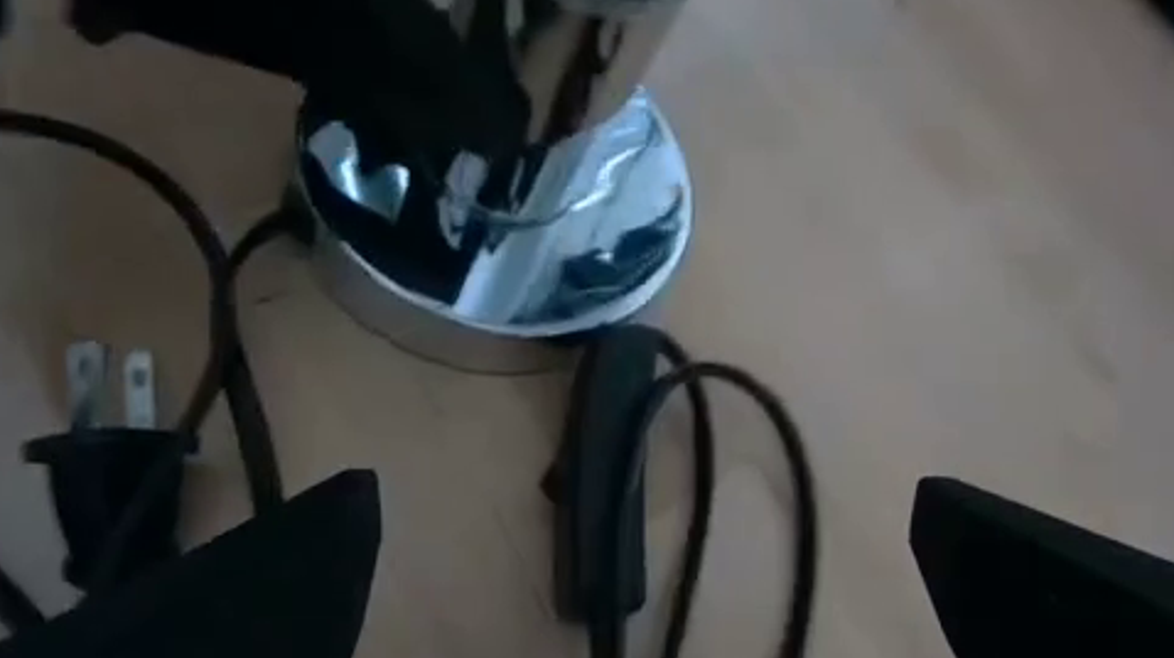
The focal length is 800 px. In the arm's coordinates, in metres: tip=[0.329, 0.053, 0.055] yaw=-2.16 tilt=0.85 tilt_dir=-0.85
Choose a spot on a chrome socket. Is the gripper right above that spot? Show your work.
Chrome socket: at (573, 40)
Going straight down, the gripper lands at: (535, 576)
Gap right in the picture ≈ -0.012 m, after correcting for the viewing angle (in raw pixels, the point is right of the landing spot)
Gap up in the picture ≈ 0.077 m
Picture right, in the arm's axes = (cos(yaw), sin(yaw)) = (cos(-2.16), sin(-2.16)) = (-0.556, -0.831)
Picture up, in the arm's axes = (-sin(yaw), cos(yaw)) = (0.831, -0.556)
Move = gap right × picture right + gap up × picture up = -0.012 × (-0.556, -0.831) + 0.077 × (0.831, -0.556) = (0.071, -0.033) m
Target = tip + move = (0.329, 0.053) + (0.071, -0.033) = (0.400, 0.020) m
Distance to move = √(0.071² + (-0.033)²) = 0.078 m
Lined up (within 0.02 m)? 0.078 ≥ 0.02, so no
